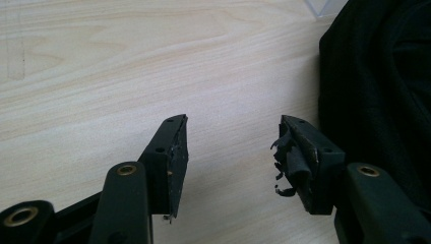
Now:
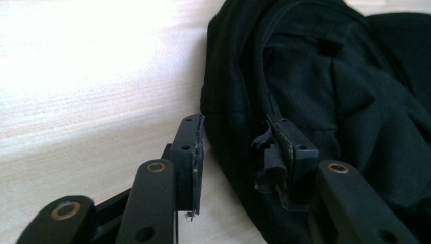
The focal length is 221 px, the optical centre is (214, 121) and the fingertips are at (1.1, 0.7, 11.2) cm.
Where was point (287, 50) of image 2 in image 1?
[422, 49]
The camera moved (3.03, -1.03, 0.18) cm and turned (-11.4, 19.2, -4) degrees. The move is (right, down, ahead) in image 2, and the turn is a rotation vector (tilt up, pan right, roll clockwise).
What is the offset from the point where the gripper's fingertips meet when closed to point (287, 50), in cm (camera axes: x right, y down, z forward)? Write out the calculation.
Match in image 1: (422, 49)
Lens distortion: small
Without the rotation = (422, 49) rotated by (11.4, -19.2, 4) degrees = (326, 29)
Disparity in x = 326 - 287 = 39 px
Pixels from centre = 326 - 214 = 112 px
Depth = (focal length · move right - pixels from centre · move ahead) / disparity = (221 · 3.03 - 112 · 0.18) / 39 = (669.63 - 20.16) / 39 = 649.47 / 39 = 16.7 cm
Right of the camera = (x - centre x) · depth / focal length = (287 - 214) · 16.7 / 221 = 5.5 cm
Down from the camera = (y - centre y) · depth / focal length = (50 - 121) · 16.7 / 221 = -5.4 cm
Offset = (right, down, depth) - fingertips = (5.5, -5.4, 16.7) - (1.1, 0.7, 11.2) = (4.4, -6.1, 5.5) cm
Between the fingers? no
